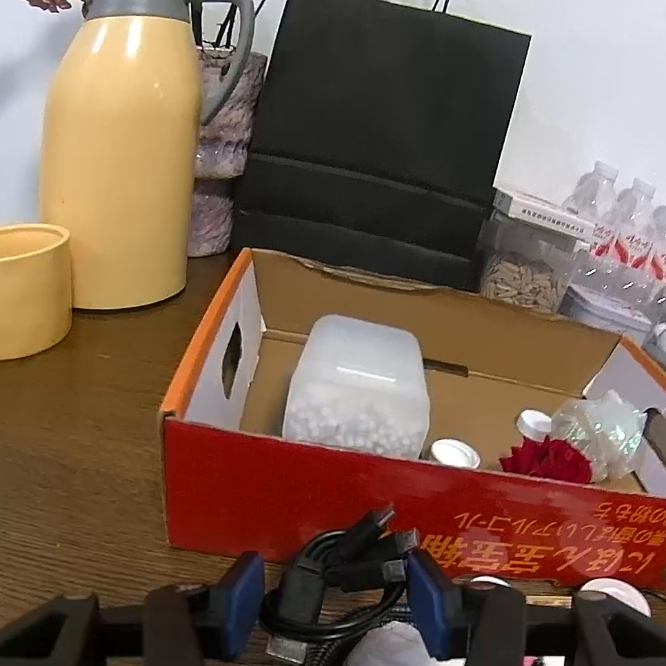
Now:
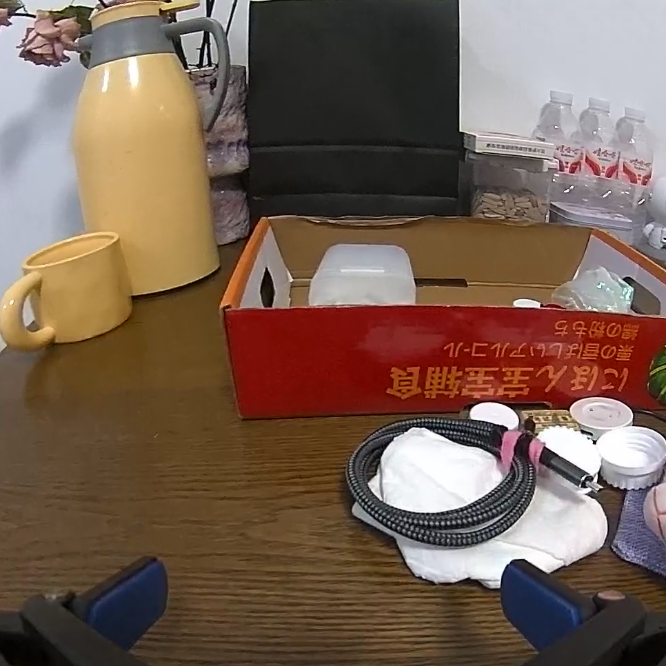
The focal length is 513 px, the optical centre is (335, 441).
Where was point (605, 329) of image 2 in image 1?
[650, 514]
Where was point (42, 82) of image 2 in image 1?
[39, 27]
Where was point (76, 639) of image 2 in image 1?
on the gripper
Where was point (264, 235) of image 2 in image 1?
[242, 274]
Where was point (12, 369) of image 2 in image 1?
out of view
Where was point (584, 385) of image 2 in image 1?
[602, 566]
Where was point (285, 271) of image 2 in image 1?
[259, 319]
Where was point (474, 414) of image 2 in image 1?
hidden
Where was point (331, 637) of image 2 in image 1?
out of view
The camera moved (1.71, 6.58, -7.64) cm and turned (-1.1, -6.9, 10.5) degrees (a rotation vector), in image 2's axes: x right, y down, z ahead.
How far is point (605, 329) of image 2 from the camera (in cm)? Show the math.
In image 1: (650, 514)
Lens distortion: too large to triangulate
Depth by eye: about 26.4 cm
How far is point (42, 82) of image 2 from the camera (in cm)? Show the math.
In image 1: (39, 27)
Lens distortion: too large to triangulate
Depth by eye: about 55.2 cm
